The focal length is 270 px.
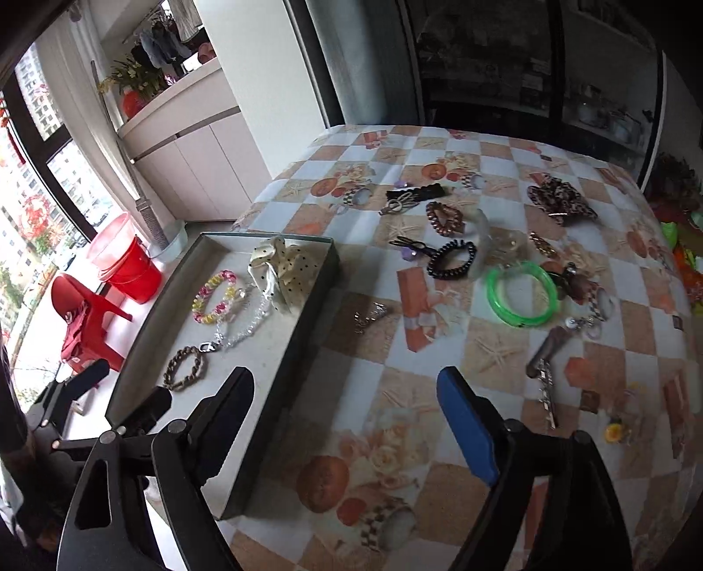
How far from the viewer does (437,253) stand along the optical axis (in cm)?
26.9

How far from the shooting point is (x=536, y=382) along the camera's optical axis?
18.0 cm

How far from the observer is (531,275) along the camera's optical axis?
9.28 inches

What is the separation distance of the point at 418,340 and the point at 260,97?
0.73 metres

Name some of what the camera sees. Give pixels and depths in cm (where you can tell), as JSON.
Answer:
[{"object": "green bangle", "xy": [523, 293]}, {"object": "checked tablecloth", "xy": [440, 439], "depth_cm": 18.0}, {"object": "white dotted scrunchie", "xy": [284, 268], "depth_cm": 25.9}, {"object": "leopard scrunchie", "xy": [563, 202], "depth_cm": 24.7}, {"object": "brown braided bracelet", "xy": [185, 367]}, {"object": "black coil tie", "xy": [453, 260]}]

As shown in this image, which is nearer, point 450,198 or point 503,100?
point 450,198

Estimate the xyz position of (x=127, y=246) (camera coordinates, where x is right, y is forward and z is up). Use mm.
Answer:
(-1152, 1072, 284)

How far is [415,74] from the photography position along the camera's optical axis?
2.013 ft

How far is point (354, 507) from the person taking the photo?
6.41 inches

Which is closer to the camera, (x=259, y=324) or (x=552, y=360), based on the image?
(x=552, y=360)

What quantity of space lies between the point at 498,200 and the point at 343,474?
1.200 ft

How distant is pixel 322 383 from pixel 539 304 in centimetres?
22.3

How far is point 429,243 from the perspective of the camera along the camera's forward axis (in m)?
0.29

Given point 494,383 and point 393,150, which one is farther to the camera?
point 393,150

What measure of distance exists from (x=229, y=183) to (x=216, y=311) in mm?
1050

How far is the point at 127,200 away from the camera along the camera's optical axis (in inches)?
46.28

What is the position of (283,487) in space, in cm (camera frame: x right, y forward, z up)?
(-5.1, 18.2, -15.7)

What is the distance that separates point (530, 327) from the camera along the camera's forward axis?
0.681 ft
